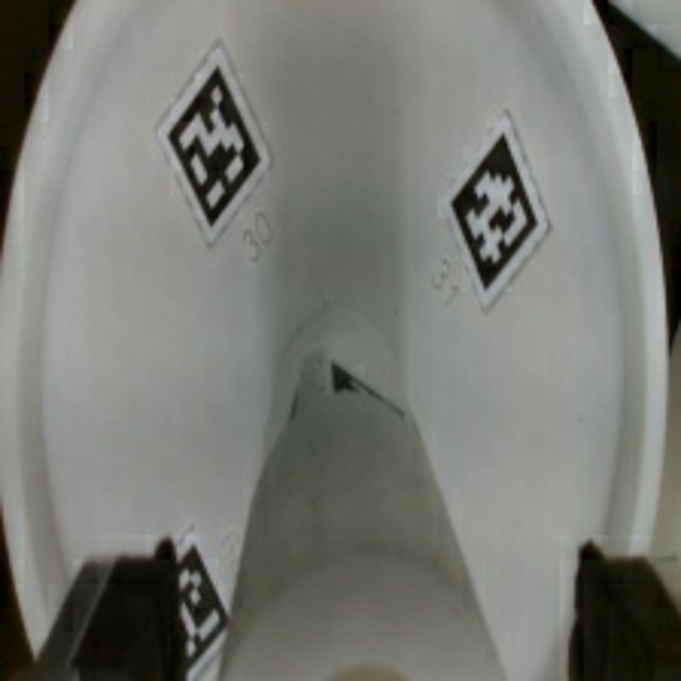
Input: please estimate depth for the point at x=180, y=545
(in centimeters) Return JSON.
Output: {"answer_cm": 16.1}
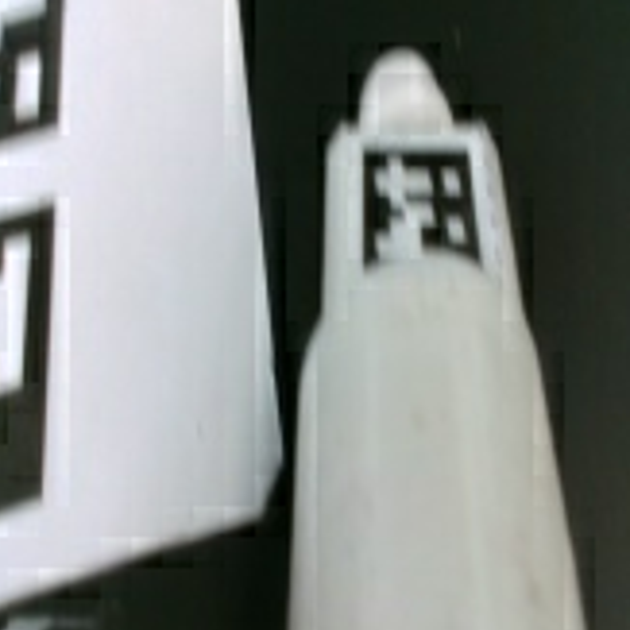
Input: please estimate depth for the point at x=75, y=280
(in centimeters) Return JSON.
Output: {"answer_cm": 14.5}
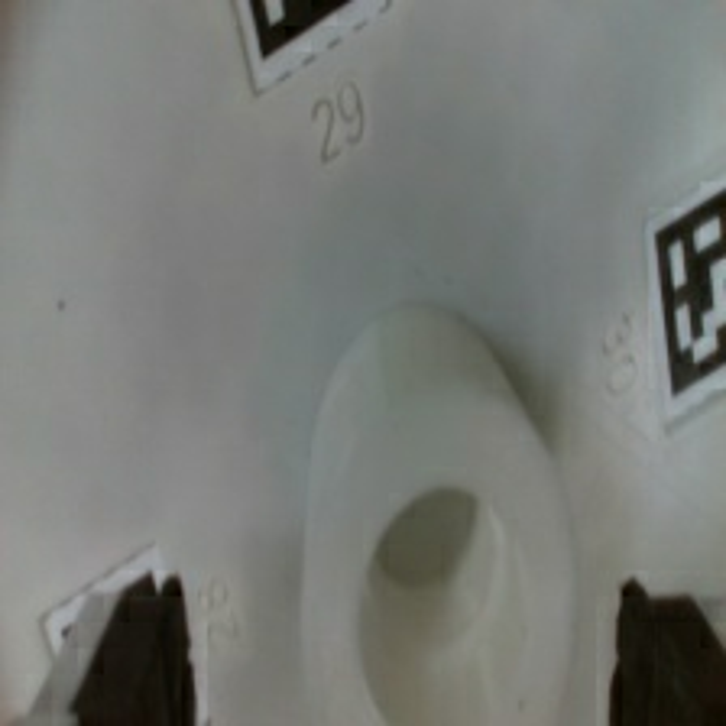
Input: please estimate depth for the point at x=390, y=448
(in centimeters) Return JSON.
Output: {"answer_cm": 7.5}
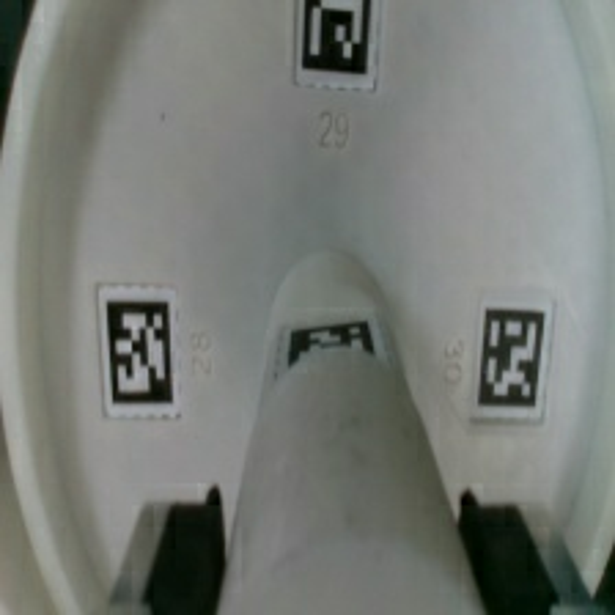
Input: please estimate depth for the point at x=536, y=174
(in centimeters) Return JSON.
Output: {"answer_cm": 14.0}
